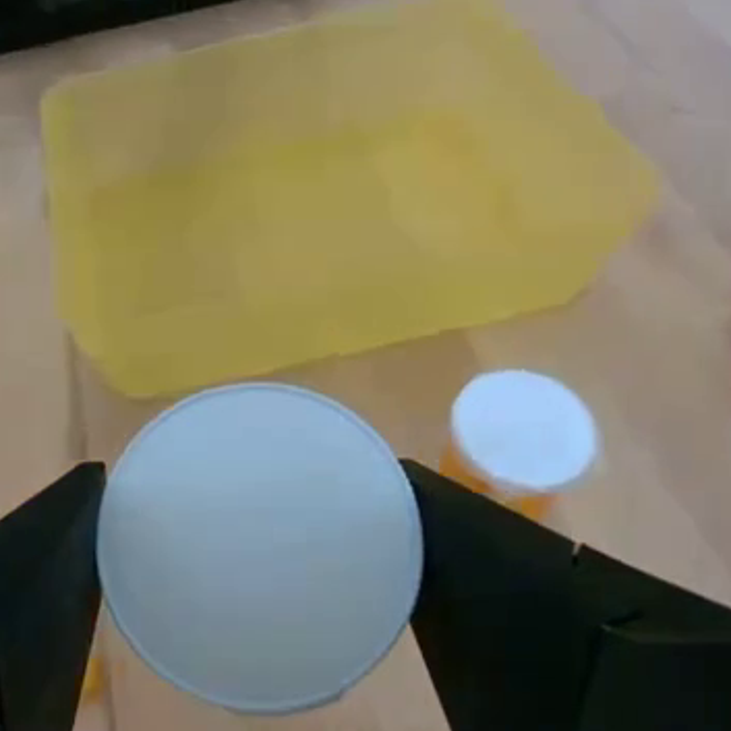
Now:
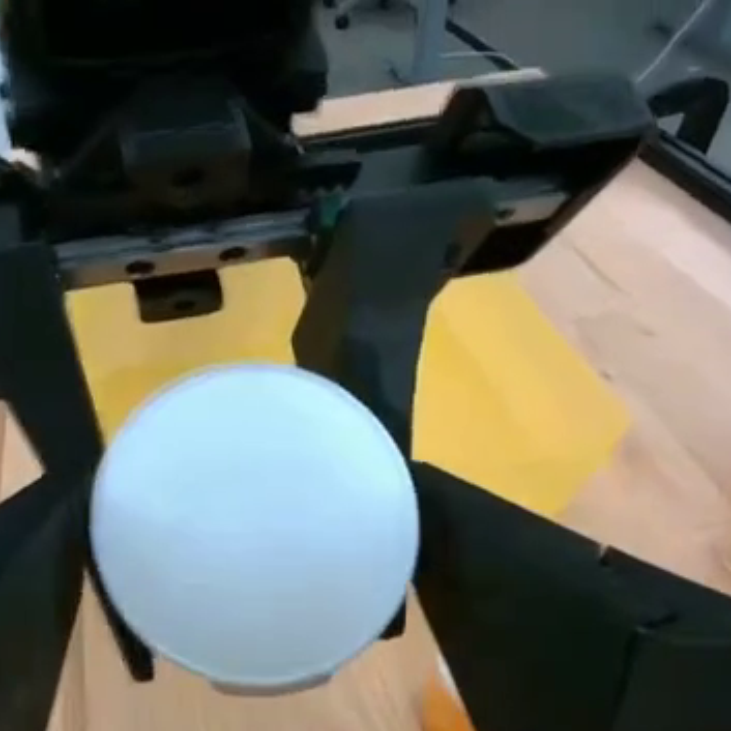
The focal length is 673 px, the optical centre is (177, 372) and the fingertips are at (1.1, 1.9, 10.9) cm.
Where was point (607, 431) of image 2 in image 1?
[632, 212]
